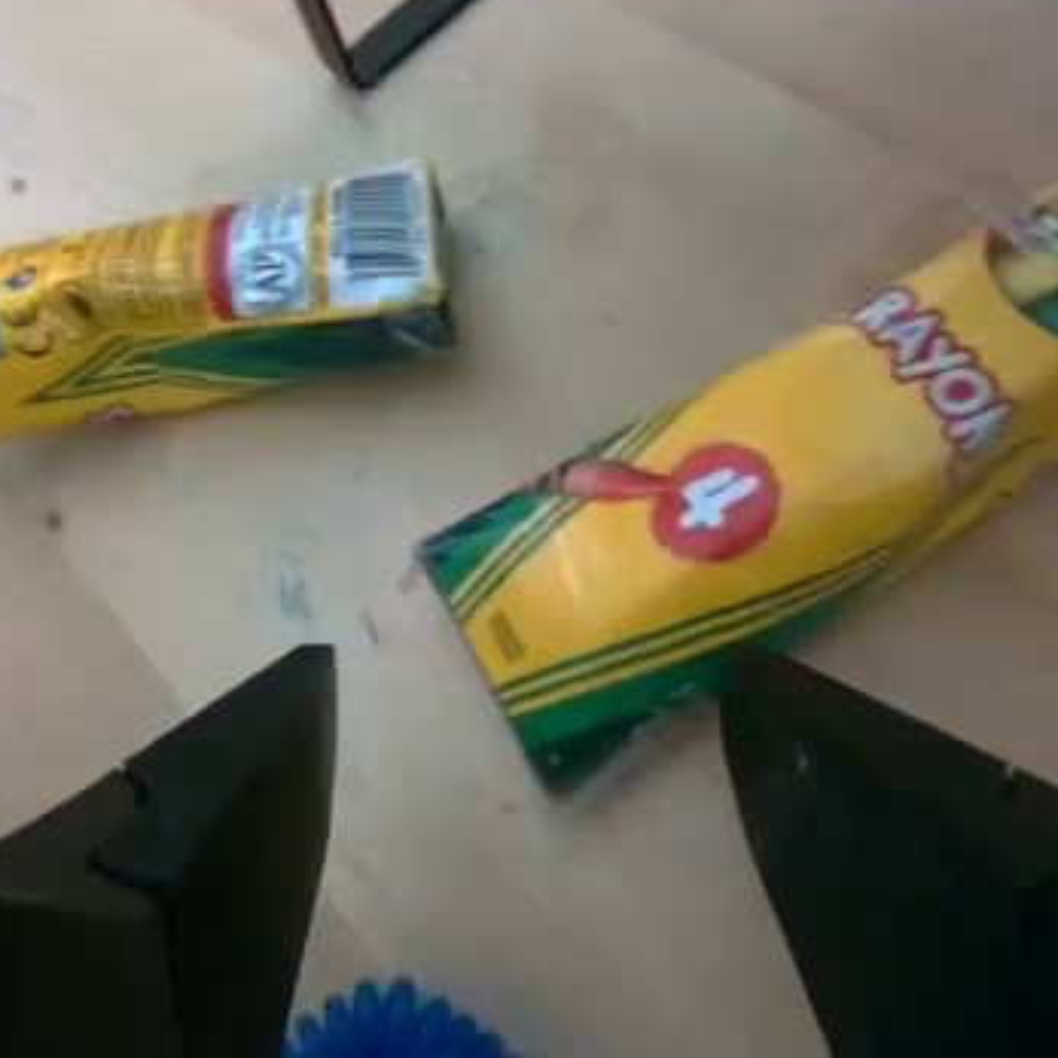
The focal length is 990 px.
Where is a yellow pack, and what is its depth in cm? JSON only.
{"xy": [763, 498], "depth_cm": 11.2}
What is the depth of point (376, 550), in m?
0.151
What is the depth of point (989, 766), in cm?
7.5
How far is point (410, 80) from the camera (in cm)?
19.1
